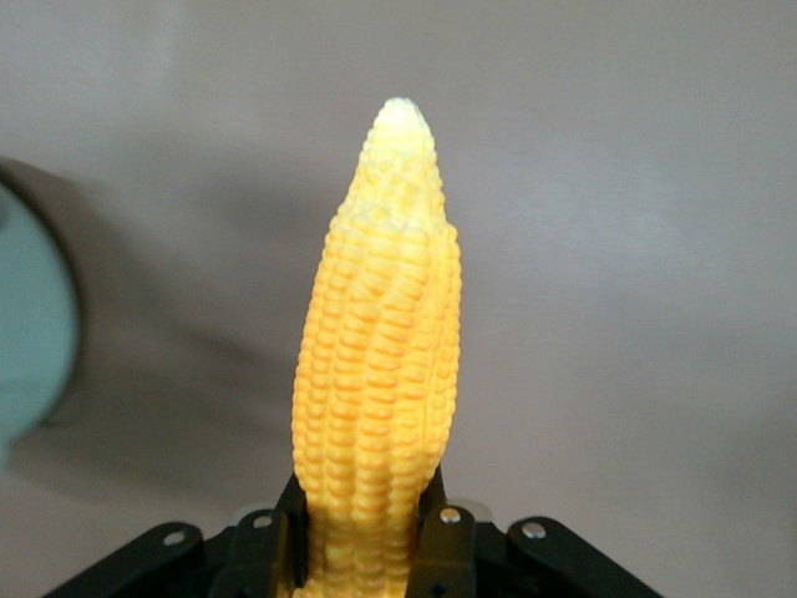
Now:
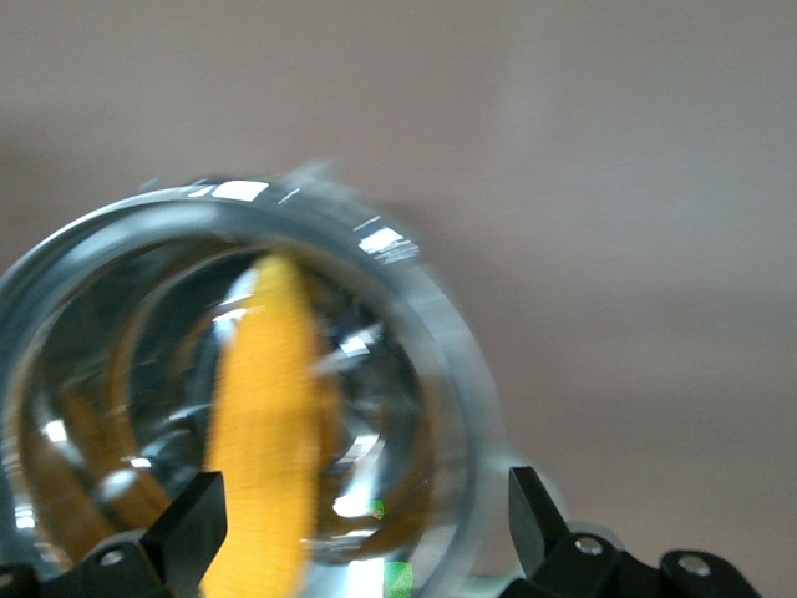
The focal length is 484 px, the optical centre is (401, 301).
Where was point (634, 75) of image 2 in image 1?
[259, 113]
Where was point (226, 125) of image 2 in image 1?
out of view
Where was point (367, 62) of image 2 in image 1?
[36, 38]
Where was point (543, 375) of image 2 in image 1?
[150, 344]
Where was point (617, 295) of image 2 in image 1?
[217, 296]
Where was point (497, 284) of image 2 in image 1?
[122, 260]
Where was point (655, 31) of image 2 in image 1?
[283, 80]
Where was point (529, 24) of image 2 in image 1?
[179, 44]
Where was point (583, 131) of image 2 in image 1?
[209, 150]
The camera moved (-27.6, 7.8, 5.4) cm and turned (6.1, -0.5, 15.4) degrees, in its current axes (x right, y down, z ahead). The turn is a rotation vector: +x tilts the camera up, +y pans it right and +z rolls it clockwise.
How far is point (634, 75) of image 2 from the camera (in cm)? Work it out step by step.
Same point in image 1: (259, 113)
Lens distortion: small
Corrected for the turn = (259, 113) rotated by (-6.1, 0.5, -15.4) degrees = (231, 212)
Disparity in x = 231 − 634 = -403 px
Pixels from centre = 231 − 401 = -170 px
Depth = (focal length × move right − pixels from centre × move ahead) ÷ disparity = (484 × (-27.6) − (-170) × 5.4) ÷ (-403) = (-13358.4 − (-918)) ÷ (-403) = -12440.4 ÷ (-403) = 30.9 cm
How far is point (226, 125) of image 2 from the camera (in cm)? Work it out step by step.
Same point in image 1: out of view, so can't triangulate
Estimated depth ≈ 31.8 cm
